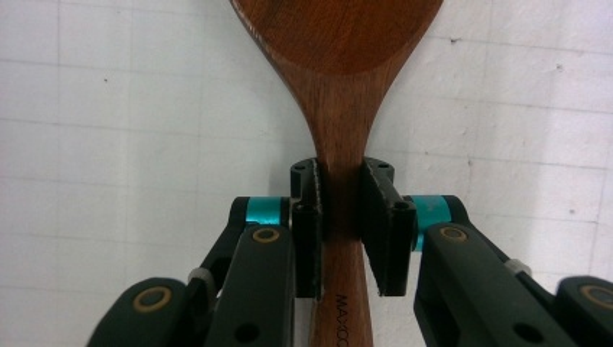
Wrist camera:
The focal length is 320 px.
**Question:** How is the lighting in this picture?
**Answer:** Fairly even, with soft shadows

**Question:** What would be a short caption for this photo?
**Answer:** Robot gripper holding a wooden spoon

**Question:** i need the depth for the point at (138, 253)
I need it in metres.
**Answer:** 0.109

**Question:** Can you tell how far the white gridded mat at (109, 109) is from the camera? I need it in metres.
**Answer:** 0.105

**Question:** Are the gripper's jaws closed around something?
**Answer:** Yes, they are.

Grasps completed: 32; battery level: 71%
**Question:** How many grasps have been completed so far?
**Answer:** So far, 32 grasps have been completed.

